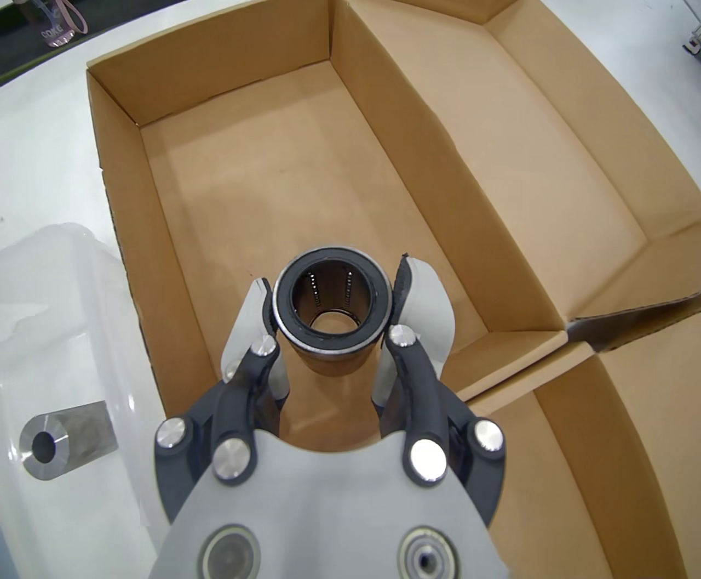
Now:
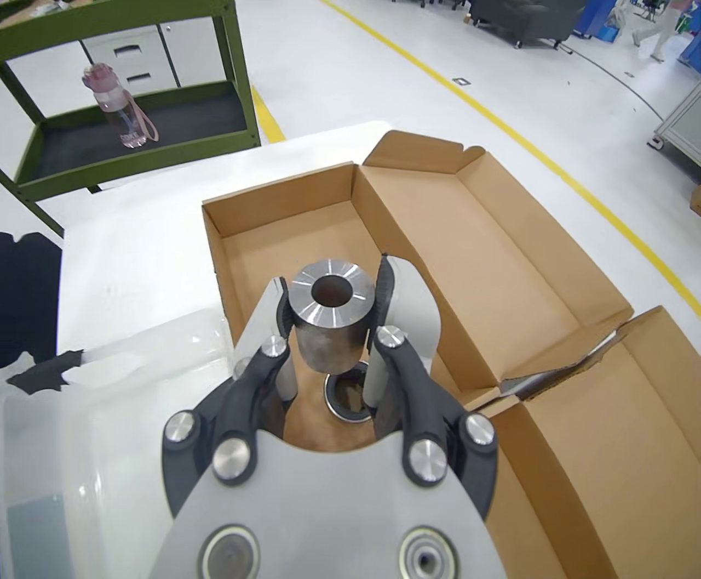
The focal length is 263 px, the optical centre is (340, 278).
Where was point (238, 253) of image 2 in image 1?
[162, 148]
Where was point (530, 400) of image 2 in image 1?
[609, 351]
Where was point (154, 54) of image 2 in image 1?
out of view
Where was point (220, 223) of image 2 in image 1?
[127, 102]
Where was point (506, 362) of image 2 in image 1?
[573, 294]
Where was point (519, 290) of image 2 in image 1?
[581, 189]
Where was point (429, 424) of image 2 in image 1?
on the gripper
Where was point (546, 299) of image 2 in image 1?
[610, 204]
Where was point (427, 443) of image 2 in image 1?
on the gripper
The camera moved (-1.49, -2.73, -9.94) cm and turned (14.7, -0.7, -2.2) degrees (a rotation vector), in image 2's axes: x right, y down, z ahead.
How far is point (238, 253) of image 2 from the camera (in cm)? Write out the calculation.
In image 1: (162, 148)
Lens distortion: small
Without the rotation = (162, 148) rotated by (-14.7, 0.7, 2.2) degrees = (185, 219)
Disparity in x = 185 − 238 = -53 px
Pixels from centre = 185 − 340 = -155 px
Depth = (focal length × move right − pixels from centre × move ahead) / disparity = (263 × (-1.49) − (-155) × (-9.94)) / (-53) = (-391.87 − 1540.7) / (-53) = -1932.57 / (-53) = 36.5 cm
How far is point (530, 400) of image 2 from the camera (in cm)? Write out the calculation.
In image 1: (609, 351)
Lens distortion: too large to triangulate
Depth ≈ 21.7 cm
